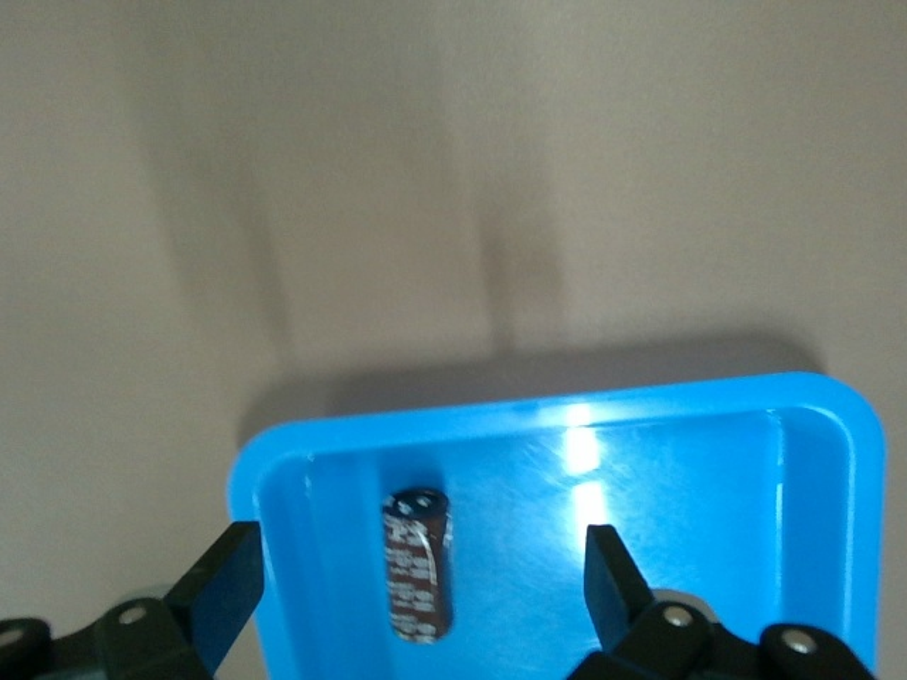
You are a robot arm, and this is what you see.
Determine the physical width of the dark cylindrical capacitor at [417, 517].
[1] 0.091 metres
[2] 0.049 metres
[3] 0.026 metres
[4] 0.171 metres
3
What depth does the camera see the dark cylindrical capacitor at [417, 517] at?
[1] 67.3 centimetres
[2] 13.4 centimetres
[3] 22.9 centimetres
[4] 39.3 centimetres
3
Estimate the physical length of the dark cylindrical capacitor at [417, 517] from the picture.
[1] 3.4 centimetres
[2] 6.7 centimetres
2
